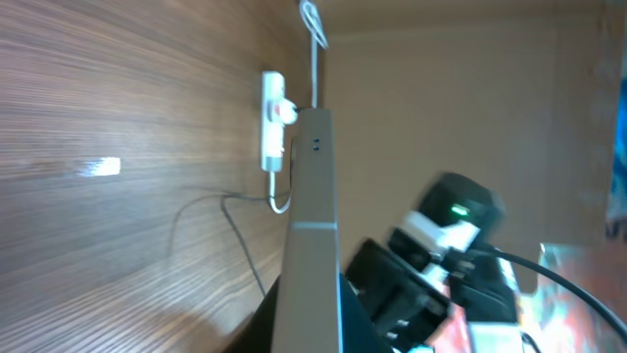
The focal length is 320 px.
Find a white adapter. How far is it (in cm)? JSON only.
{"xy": [279, 116], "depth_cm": 63.1}
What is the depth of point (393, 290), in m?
0.266
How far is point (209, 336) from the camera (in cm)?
53.0
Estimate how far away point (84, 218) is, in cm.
31.8
